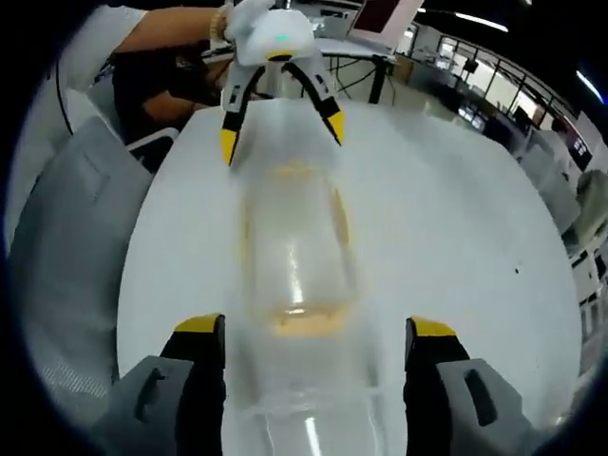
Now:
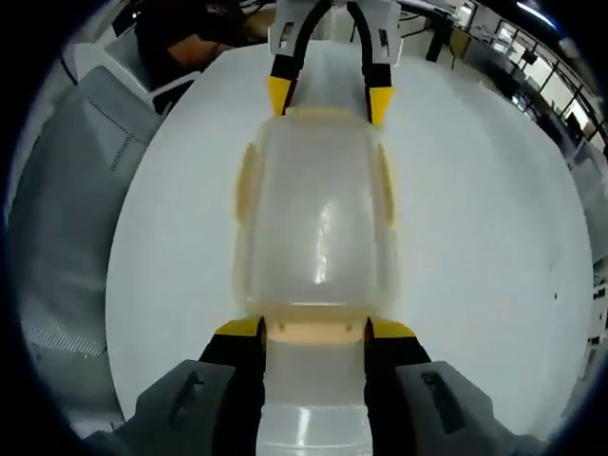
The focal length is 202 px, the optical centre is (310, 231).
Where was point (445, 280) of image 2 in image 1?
[397, 277]
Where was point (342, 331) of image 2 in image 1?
[327, 320]
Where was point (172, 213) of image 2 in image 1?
[180, 257]
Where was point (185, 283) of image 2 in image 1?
[201, 309]
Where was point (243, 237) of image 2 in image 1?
[244, 268]
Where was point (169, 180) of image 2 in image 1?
[172, 230]
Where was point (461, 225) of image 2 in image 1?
[403, 237]
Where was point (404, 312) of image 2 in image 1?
[369, 304]
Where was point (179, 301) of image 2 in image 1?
hidden
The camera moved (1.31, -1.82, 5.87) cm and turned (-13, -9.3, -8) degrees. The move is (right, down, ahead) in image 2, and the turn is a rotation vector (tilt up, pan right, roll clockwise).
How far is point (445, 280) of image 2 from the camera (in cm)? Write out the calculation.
Same point in image 1: (397, 277)
Lens distortion: too large to triangulate
Depth ≈ 13.0 cm
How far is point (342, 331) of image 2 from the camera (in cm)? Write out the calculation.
Same point in image 1: (327, 320)
Lens distortion: too large to triangulate
Depth ≈ 10.8 cm
